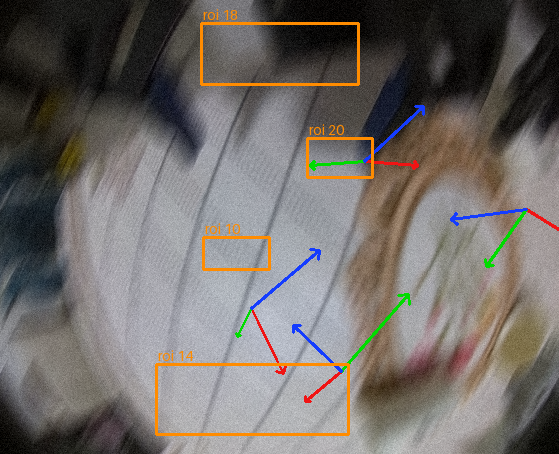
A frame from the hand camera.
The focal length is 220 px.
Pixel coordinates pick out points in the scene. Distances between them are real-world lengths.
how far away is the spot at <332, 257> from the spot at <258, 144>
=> 10.4 centimetres.
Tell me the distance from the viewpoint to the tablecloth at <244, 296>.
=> 16.0 centimetres.
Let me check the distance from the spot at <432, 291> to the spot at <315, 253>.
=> 10.8 centimetres.
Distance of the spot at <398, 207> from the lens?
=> 14.6 centimetres.
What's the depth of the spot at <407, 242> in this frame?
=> 14.4 centimetres.
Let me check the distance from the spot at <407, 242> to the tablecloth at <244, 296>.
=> 13.4 centimetres.
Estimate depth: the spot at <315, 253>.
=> 15.4 centimetres.
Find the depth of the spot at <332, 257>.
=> 15.2 centimetres.
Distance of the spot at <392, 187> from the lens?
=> 14.8 centimetres.
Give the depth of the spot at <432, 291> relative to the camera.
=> 13.8 centimetres.
